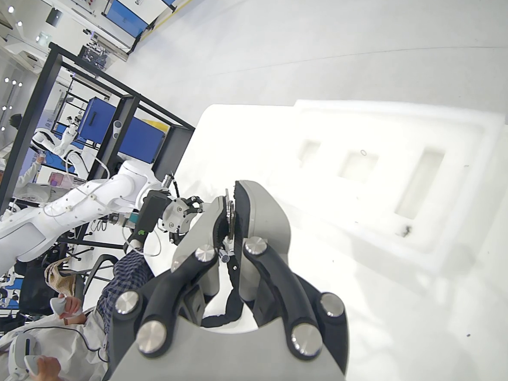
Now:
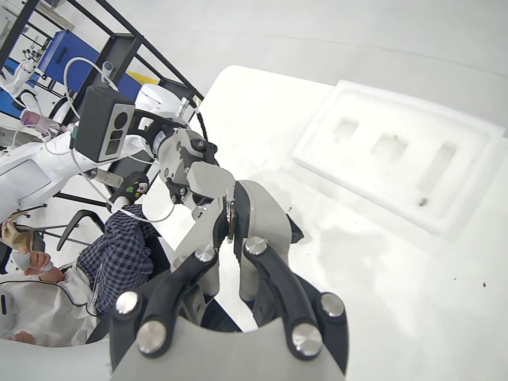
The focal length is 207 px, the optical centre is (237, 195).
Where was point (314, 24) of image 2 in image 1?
[308, 46]
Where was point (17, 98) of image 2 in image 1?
[65, 158]
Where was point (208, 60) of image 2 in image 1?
[217, 100]
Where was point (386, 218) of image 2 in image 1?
[368, 253]
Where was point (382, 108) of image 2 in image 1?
[345, 121]
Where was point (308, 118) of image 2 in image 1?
[277, 144]
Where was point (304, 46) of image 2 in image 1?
[301, 69]
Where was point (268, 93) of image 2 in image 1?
[240, 126]
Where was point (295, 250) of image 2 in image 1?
hidden
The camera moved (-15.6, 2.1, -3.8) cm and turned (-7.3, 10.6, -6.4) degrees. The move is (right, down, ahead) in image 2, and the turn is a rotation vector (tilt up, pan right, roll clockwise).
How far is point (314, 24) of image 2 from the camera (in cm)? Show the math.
Same point in image 1: (308, 46)
Lens distortion: too large to triangulate
Depth ≈ 127.0 cm
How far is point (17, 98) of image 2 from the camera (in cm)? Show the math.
Same point in image 1: (65, 158)
Lens distortion: too large to triangulate
Depth ≈ 207.9 cm
